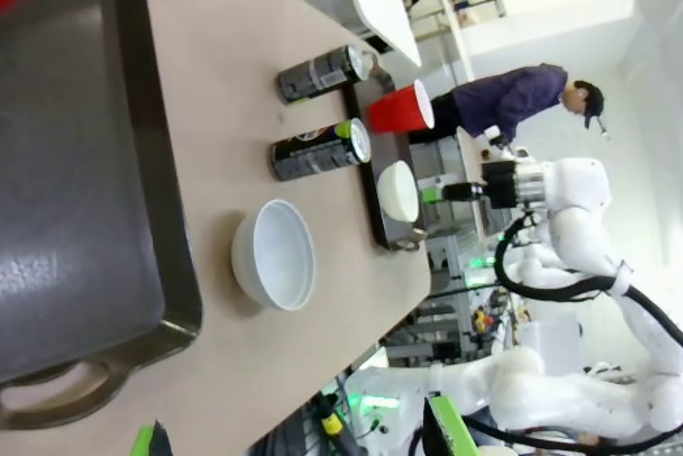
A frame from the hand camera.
A gripper closing on the slim dark drink can near x=337, y=145 needs an opening of about 0.047 metres.
In this photo, of the tray near x=24, y=239 and the bowl near x=273, y=261, the one closer to the camera is the tray.
In the real world, the longest dimension of the slim dark drink can near x=337, y=145 is about 0.119 metres.
